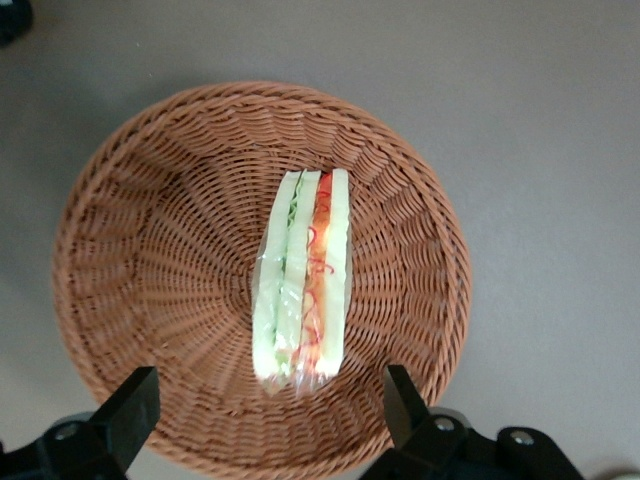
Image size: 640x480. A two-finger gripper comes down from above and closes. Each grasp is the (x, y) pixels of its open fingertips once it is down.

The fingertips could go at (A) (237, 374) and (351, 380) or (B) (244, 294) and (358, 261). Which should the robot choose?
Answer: B

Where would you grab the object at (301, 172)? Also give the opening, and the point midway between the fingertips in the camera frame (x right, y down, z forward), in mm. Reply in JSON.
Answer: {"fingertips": [[240, 274], [359, 281]], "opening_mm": 80, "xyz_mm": [-15, 22, 260]}

